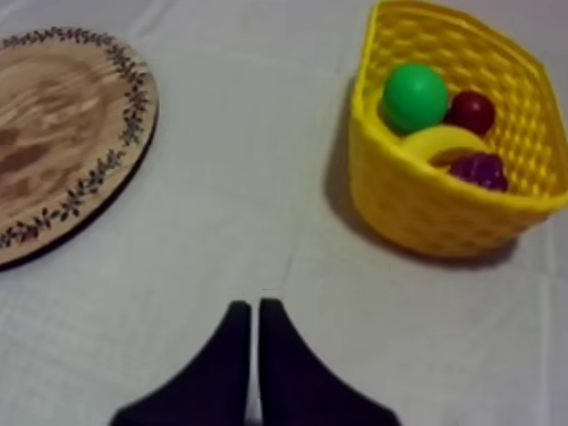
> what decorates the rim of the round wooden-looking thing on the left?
a dark leafy vine pattern runs around its rim.
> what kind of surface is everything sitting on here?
a pale, whitish cloth-like surface
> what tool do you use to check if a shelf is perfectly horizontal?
a spirit level
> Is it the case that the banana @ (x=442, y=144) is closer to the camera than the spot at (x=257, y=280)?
no
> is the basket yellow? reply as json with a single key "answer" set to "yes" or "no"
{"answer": "yes"}
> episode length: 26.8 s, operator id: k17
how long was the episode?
26.8 s
